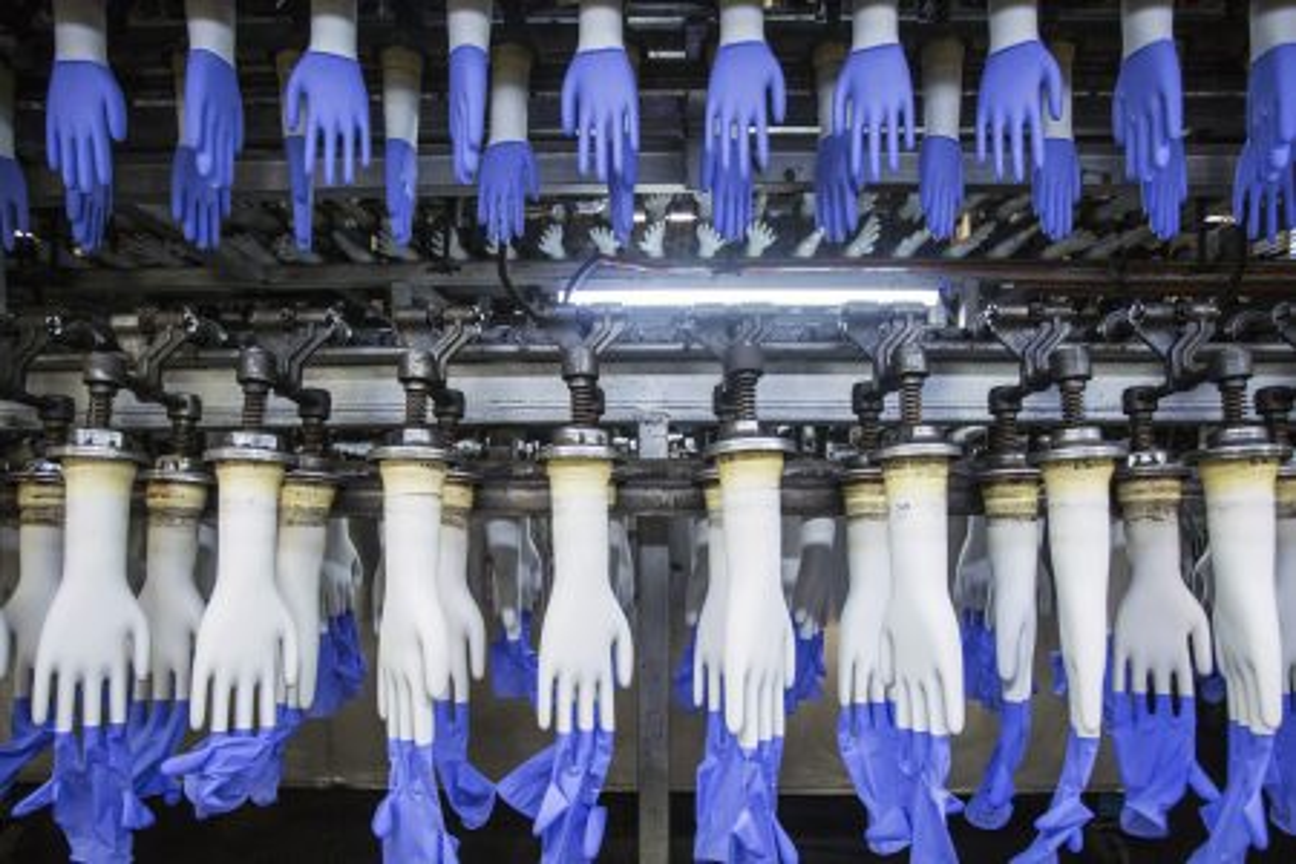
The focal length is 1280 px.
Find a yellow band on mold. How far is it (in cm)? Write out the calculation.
Location: (1239, 476)
Opposite edges: (1202, 479), (1277, 473)
Span in the image = √((1277 − 1202)² + (479 − 473)²) = 75 px
Physical span ≈ 8.5 cm
Depth = focal length × physical span / span in the image = 1280 × 8.5 / 75 = 145.1 cm
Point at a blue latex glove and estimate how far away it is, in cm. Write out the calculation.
Location: (1156, 761)
Opposite edges: (1156, 698), (1156, 836)
Span in the image = 836 − 698 = 138 px
Physical span ≈ 16.0 cm
Depth = focal length × physical span / span in the image = 1280 × 16.0 / 138 = 148.4 cm
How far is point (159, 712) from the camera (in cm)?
157.0
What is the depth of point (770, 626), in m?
1.444
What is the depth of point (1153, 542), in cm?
150.2
